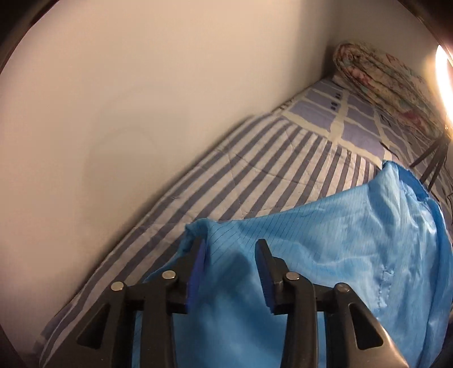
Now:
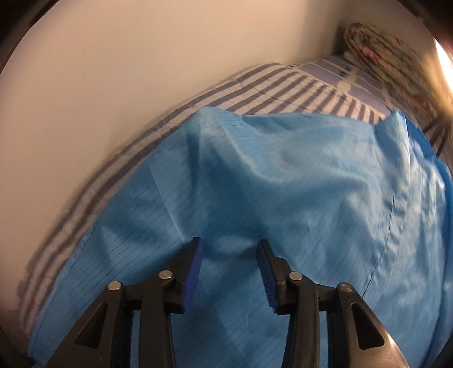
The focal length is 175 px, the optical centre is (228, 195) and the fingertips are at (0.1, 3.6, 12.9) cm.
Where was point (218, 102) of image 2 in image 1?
[205, 189]
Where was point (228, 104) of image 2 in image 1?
[215, 190]
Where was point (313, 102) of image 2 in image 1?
[306, 170]
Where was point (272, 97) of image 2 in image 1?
[262, 171]
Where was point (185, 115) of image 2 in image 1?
[171, 212]
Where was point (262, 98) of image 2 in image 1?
[252, 174]
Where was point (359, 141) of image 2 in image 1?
[351, 220]
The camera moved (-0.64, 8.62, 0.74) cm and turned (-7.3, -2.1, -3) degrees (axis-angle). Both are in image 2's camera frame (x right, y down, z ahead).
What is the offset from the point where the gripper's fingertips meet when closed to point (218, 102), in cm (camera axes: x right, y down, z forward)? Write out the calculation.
In image 1: (205, 189)
Lens distortion: too large to triangulate
Depth ~ 21.4 cm
Right of the camera ~ -1.4 cm
Down from the camera ~ -12.7 cm
Offset = (right, down, depth) - fingertips = (-1.4, -12.7, 21.4) - (0.1, 3.6, 12.9) = (-1.5, -16.3, 8.5) cm
Between the fingers? no
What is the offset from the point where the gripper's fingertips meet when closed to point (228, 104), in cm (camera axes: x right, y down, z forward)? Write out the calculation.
In image 1: (215, 190)
Lens distortion: too large to triangulate
Depth ~ 21.2 cm
Right of the camera ~ 0.0 cm
Down from the camera ~ -12.2 cm
Offset = (right, down, depth) - fingertips = (0.0, -12.2, 21.2) - (0.1, 3.6, 12.9) = (-0.1, -15.8, 8.3) cm
Between the fingers? no
